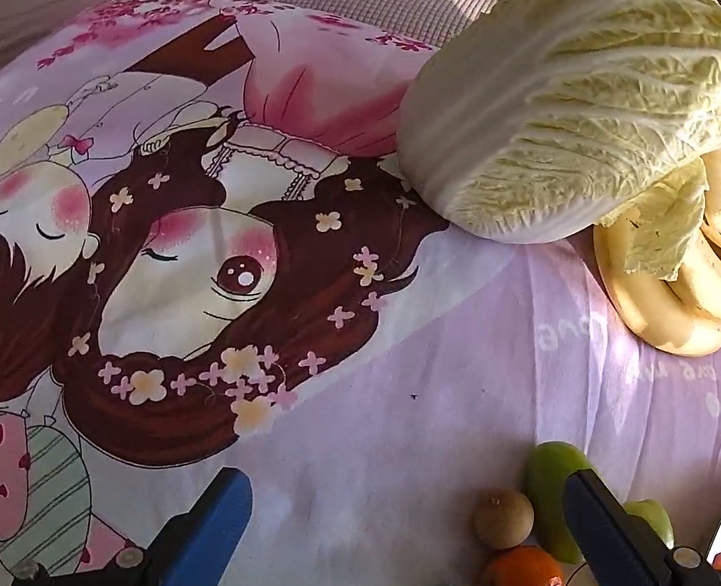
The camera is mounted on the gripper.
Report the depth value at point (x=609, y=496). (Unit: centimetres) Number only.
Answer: 7.6
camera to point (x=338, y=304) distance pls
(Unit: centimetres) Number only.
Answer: 17.8
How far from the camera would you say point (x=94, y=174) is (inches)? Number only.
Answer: 7.1
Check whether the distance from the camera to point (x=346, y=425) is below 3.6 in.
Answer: no
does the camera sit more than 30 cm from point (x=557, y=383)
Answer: no
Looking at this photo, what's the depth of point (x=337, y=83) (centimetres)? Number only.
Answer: 25.4
